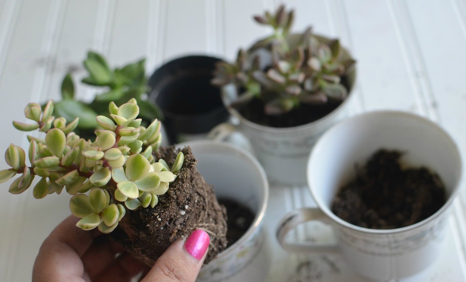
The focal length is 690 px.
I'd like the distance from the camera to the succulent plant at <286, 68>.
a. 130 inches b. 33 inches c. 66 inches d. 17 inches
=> d
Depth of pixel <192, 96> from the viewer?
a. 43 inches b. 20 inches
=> b
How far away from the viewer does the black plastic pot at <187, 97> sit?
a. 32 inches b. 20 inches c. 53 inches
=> b
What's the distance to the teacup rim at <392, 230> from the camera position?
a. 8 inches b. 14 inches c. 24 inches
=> b
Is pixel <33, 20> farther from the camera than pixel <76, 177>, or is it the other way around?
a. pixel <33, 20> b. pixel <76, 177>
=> a
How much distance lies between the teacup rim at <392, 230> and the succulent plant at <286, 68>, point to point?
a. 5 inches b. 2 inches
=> a
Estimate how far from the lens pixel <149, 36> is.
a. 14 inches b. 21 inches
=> b
